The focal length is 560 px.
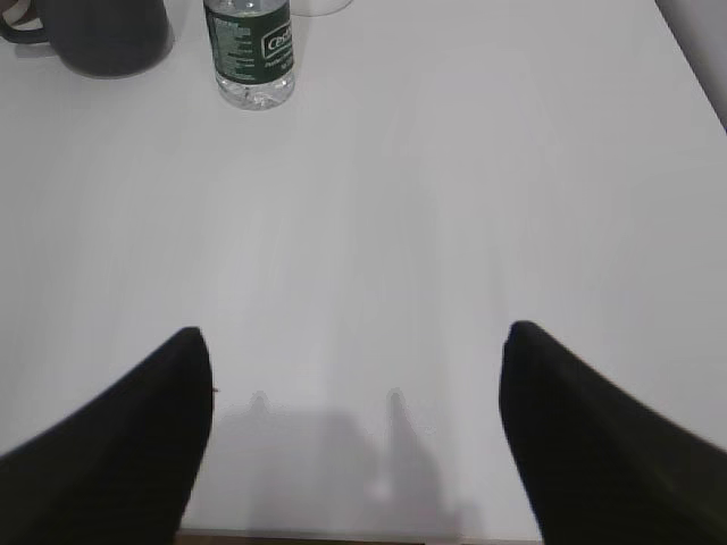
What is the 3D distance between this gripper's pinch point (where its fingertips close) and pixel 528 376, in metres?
0.04

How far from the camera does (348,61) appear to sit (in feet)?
1.47

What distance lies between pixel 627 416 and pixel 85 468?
2.93 inches

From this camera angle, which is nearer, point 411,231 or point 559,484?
point 559,484

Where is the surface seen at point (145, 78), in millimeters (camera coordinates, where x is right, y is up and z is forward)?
(-168, 132, 429)

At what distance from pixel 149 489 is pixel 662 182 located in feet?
1.28

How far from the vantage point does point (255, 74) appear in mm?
383

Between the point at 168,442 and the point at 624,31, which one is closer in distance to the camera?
the point at 168,442

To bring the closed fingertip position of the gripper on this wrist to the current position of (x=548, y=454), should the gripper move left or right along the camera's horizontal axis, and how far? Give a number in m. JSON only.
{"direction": "right", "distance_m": 0.033}

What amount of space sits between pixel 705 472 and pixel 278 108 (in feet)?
1.27

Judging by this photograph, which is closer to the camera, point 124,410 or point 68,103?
point 124,410

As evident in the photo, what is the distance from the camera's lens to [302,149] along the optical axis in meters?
0.39

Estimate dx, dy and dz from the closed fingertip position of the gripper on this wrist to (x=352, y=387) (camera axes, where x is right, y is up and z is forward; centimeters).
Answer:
(-0.6, -4.7, 17.7)

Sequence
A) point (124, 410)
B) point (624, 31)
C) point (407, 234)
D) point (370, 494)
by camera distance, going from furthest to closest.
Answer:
point (624, 31), point (407, 234), point (370, 494), point (124, 410)

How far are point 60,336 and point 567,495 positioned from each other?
29.8 cm

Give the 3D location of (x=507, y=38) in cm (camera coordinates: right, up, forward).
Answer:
(11.8, 18.0, 47.1)

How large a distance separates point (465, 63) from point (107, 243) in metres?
0.30

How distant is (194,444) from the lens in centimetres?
10.8

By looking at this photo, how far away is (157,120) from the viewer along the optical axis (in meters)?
0.41

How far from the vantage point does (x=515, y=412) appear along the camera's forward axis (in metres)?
0.11

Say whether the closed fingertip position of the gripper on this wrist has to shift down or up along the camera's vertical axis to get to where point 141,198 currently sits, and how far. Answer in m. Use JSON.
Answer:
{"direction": "up", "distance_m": 0.061}

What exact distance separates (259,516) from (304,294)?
0.12 metres

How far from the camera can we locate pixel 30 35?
16.63 inches

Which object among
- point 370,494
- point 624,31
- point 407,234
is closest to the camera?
point 370,494

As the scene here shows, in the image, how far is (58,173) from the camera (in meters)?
0.38

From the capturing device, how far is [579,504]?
3.40 inches

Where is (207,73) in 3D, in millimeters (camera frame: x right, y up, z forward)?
(-123, 139, 435)
